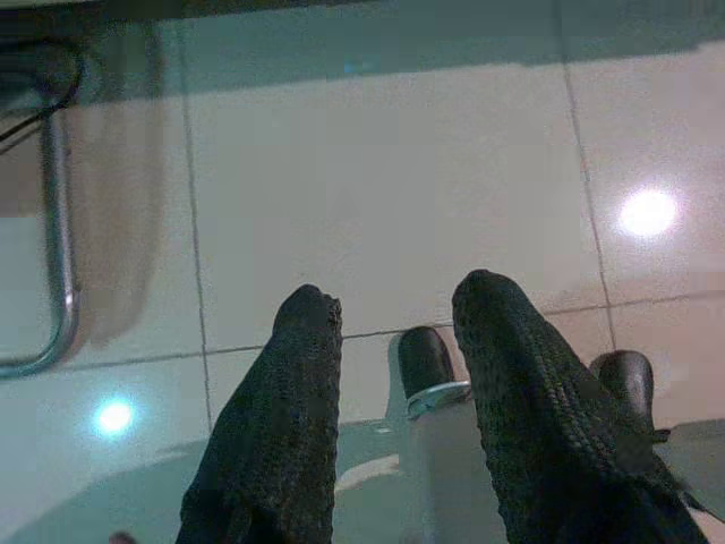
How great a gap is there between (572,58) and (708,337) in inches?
17.51

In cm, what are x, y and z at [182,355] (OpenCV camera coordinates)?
(-24.8, 11.2, 61.6)

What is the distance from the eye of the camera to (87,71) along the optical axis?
0.648 meters

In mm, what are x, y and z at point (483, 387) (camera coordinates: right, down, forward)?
(22, 22, 85)

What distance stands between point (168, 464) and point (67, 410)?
5.89 inches

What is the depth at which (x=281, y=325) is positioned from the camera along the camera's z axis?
83 millimetres

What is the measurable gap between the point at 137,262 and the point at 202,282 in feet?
0.313

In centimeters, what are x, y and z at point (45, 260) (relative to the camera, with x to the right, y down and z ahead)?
(-42.5, -1.7, 59.9)

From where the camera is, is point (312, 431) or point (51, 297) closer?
point (312, 431)

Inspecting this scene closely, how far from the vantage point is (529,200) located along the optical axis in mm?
655

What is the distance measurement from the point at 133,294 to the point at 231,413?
644mm

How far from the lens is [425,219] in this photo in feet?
2.124

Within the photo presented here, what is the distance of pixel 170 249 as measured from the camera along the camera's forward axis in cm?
63.4

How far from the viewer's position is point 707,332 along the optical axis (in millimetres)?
629

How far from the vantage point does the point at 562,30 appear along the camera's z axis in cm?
68.2

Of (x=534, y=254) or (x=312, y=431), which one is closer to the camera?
(x=312, y=431)

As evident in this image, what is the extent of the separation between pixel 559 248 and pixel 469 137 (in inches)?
8.04

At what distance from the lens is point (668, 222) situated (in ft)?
2.113

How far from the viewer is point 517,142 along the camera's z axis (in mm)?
663

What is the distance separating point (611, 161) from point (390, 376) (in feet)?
1.470
